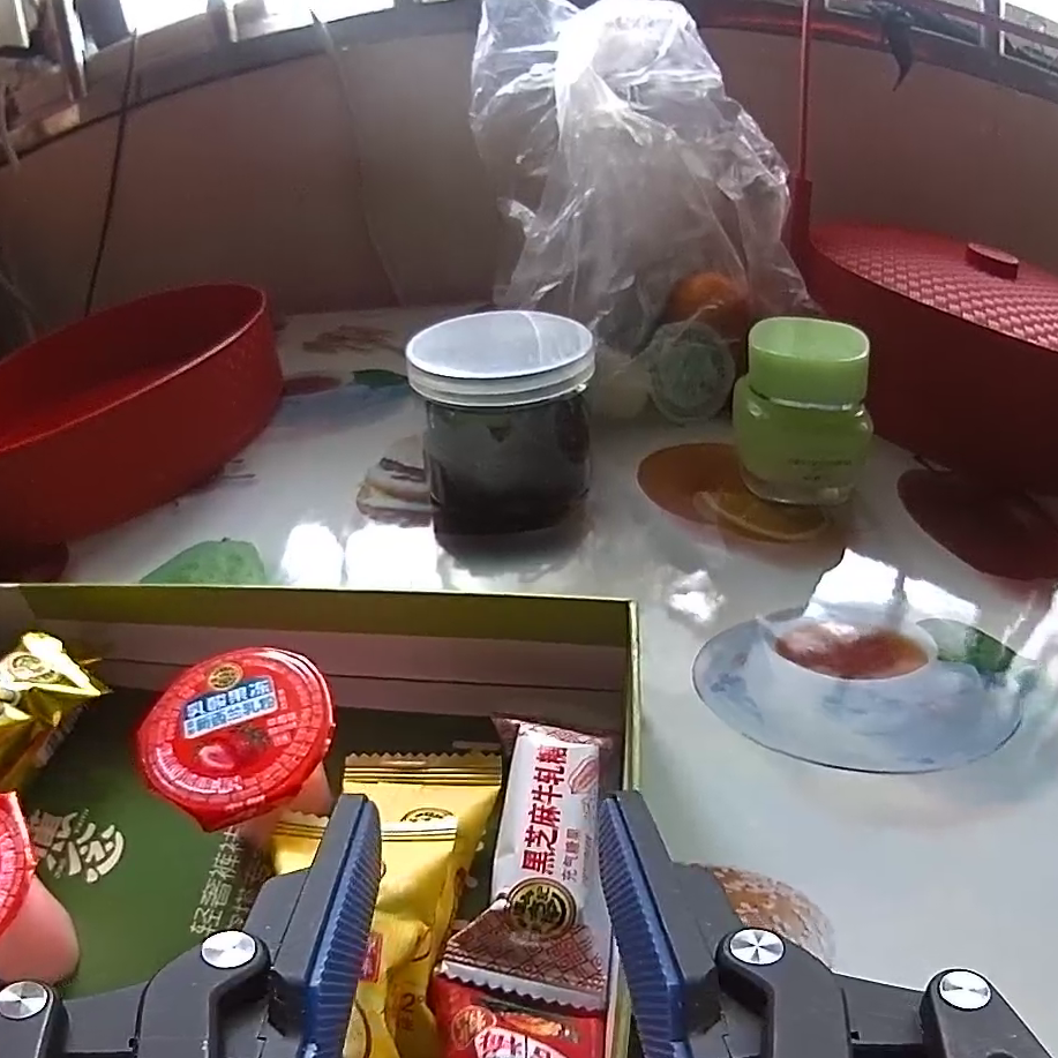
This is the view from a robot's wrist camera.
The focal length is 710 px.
If the red basket at (104, 418) were slid sideways to the nearer side edge of the photo, which edge would it reach, right or left? Answer: left
If the green jar at (803, 424) were slid straight up to the top edge of the photo, would it still be in the right half? Answer: yes
If a person described the dark jar at (501, 382) as being to the left of the green jar at (803, 424) here, did they get it right? Answer: yes
